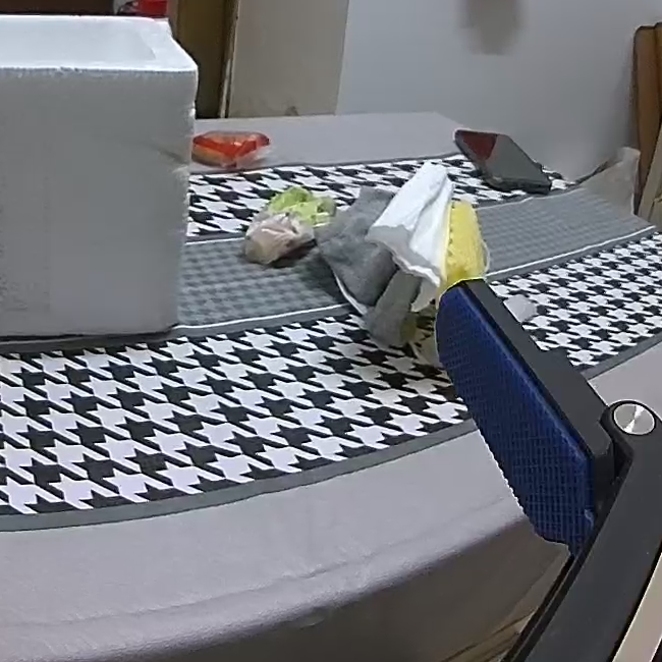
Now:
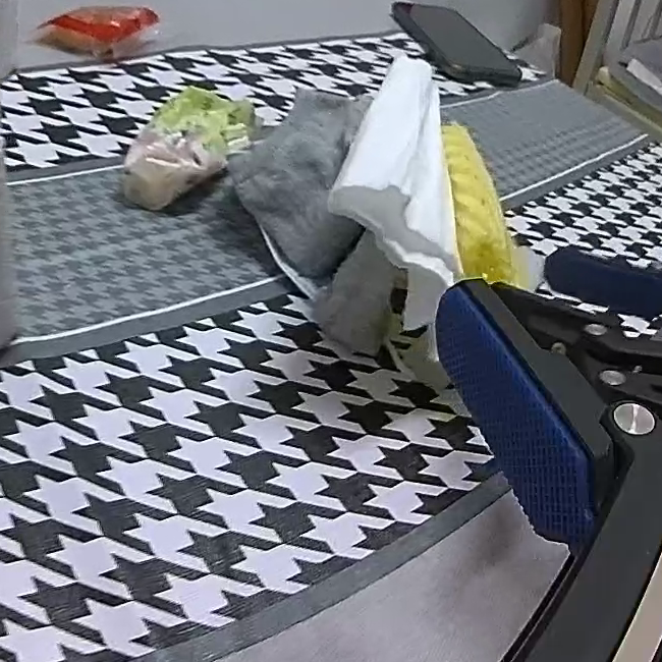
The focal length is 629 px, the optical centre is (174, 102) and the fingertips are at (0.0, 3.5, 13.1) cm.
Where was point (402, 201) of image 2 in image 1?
[407, 234]
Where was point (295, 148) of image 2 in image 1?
[357, 222]
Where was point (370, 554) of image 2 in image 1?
[387, 447]
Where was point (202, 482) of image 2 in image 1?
[287, 402]
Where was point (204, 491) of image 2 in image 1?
[288, 406]
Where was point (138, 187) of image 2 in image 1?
[254, 249]
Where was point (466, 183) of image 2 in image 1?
[461, 233]
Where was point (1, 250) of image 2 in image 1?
[178, 261]
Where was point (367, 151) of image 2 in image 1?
[391, 209]
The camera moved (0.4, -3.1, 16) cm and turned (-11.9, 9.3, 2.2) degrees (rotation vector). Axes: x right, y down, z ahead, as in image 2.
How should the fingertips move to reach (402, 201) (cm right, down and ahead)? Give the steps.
In image 1: (407, 234)
Lens distortion: too large to triangulate
Depth by eye: about 17.7 cm
Right of the camera: about 6.8 cm
Down from the camera: about 3.0 cm
Offset = (right, down, depth) - fingertips = (6.8, 3.0, 17.7) - (0.0, 3.5, 13.1) = (6.8, -0.5, 4.6) cm
Between the fingers? no
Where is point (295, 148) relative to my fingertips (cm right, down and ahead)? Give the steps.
In image 1: (357, 222)
Lens distortion: too large to triangulate
Depth by eye: about 27.6 cm
Right of the camera = (x - centre x) * depth / focal length = (295 - 174) * 27.6 / 629 = 5.3 cm
Down from the camera = (y - centre y) * depth / focal length = (148 - 102) * 27.6 / 629 = 2.0 cm
Offset = (right, down, depth) - fingertips = (5.3, 2.0, 27.6) - (0.0, 3.5, 13.1) = (5.3, -1.5, 14.5) cm
Between the fingers? no
